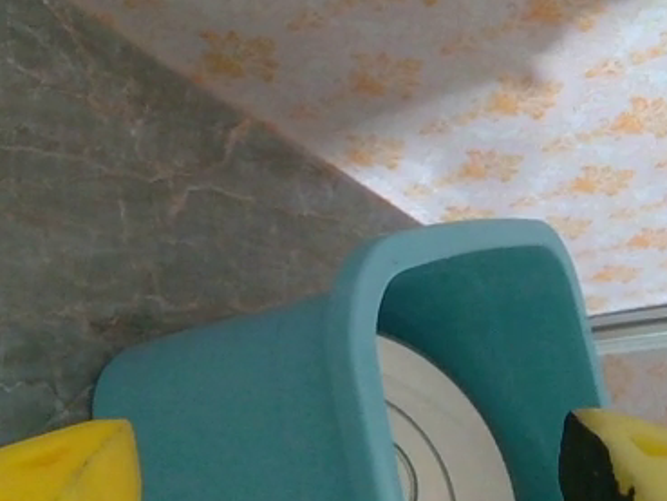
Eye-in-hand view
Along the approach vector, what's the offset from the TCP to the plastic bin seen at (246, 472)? About 12.2 cm, forward only.
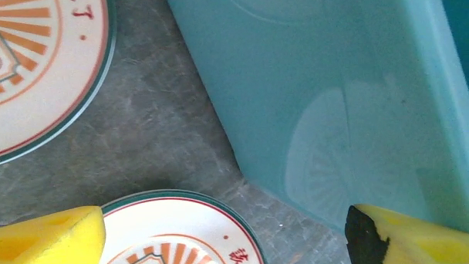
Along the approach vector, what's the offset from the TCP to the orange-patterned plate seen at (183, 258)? About 8.2 cm, forward only.
